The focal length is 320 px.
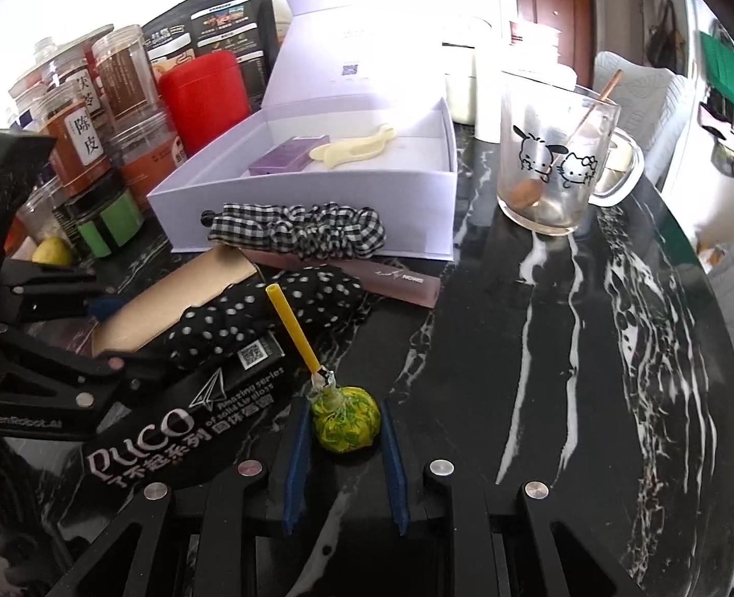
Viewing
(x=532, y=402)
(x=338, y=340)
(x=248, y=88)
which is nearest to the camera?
(x=532, y=402)

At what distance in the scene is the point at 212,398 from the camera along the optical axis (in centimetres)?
11.1

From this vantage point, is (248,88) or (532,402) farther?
(248,88)

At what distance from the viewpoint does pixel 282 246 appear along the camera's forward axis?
156 millimetres

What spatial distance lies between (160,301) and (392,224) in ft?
0.44

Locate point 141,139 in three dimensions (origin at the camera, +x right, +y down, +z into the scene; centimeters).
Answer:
(-22.1, -16.6, 23.0)

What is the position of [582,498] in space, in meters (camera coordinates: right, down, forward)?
(0.093, 0.080, 0.091)

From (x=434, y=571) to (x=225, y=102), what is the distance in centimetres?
42.5

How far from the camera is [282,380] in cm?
13.0

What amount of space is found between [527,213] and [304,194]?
5.97 inches

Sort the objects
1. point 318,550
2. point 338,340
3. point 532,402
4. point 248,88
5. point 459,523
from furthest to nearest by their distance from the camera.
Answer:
point 248,88 > point 338,340 > point 532,402 > point 318,550 > point 459,523

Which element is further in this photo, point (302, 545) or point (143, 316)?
point (143, 316)

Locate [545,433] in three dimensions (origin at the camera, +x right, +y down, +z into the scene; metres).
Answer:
(0.079, 0.057, 0.114)

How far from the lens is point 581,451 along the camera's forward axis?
0.10 meters

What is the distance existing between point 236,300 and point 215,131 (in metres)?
0.28

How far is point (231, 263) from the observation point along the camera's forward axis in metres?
0.15

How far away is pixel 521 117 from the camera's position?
0.15 m

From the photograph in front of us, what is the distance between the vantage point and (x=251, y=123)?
31.5 centimetres

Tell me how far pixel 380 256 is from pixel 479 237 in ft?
0.23

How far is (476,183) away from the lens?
0.856 feet

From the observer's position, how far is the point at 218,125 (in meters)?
0.30

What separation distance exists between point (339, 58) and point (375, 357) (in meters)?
0.38

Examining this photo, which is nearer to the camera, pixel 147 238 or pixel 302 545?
pixel 302 545
